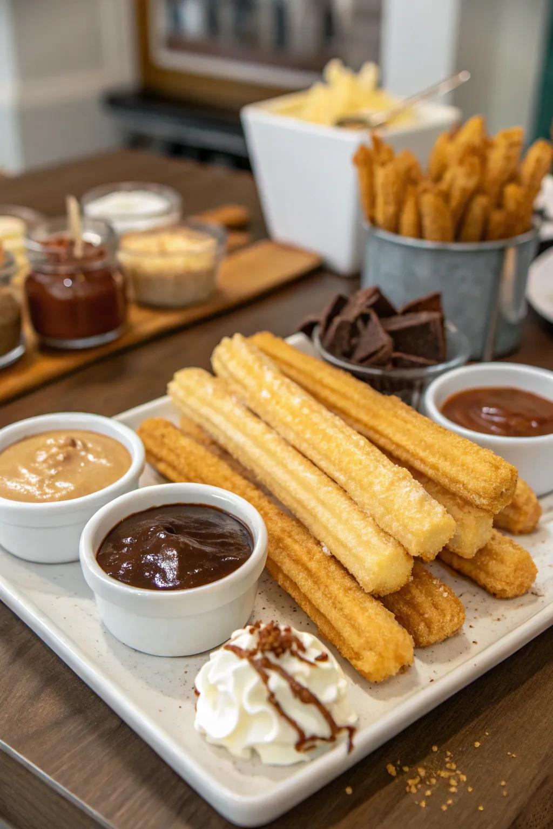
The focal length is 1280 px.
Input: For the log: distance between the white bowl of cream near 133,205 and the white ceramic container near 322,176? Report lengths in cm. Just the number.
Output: 15.2
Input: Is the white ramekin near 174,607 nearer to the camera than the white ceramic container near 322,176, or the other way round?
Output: white ramekin
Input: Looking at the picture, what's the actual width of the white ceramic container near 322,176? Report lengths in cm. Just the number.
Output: 15.5
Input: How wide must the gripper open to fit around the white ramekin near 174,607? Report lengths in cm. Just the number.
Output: 7.9
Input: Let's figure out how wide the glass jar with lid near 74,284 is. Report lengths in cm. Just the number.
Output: 8.5
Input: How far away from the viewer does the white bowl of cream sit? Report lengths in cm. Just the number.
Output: 96.8
